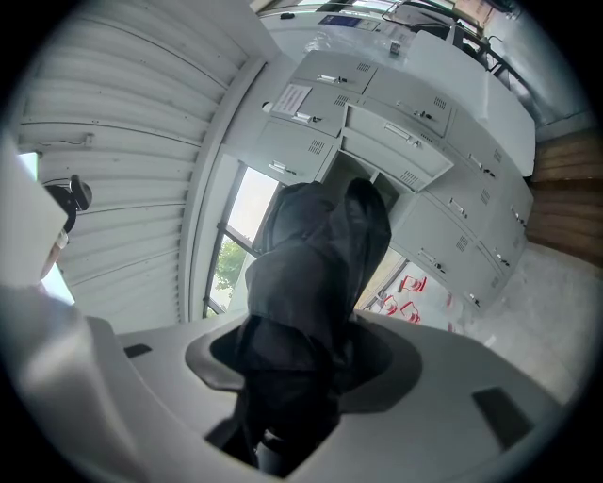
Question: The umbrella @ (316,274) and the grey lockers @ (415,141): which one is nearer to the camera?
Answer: the umbrella

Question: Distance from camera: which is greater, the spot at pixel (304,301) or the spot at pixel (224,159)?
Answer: the spot at pixel (224,159)

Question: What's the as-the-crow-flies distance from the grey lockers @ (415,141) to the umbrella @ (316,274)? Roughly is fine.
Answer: 56 cm

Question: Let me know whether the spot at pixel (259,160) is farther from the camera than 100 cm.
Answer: no

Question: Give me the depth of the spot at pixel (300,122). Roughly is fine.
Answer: 61 cm

